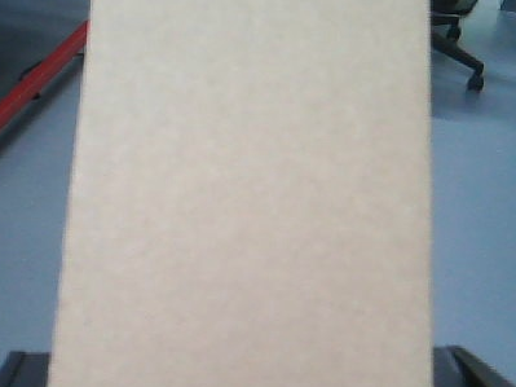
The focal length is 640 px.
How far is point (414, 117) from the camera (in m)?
0.084
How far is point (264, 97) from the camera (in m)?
0.083
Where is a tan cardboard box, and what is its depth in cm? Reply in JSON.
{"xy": [239, 238], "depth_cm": 8.1}
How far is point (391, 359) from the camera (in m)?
0.079
